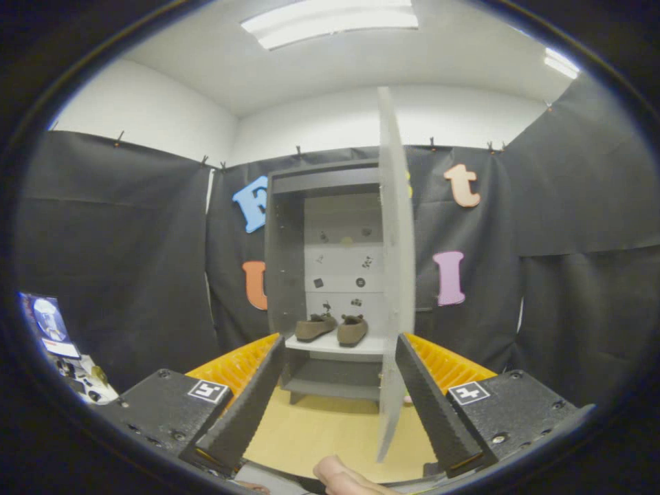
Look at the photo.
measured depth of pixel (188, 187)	45 inches
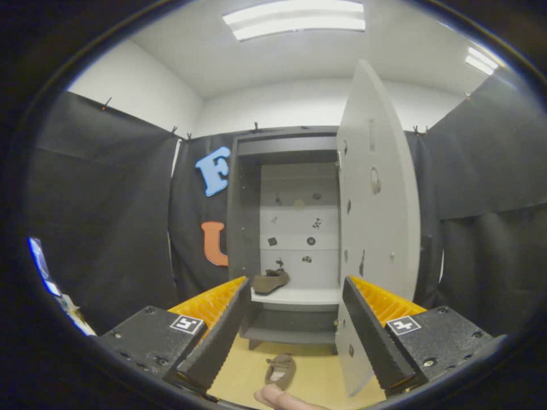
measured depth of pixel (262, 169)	36 inches
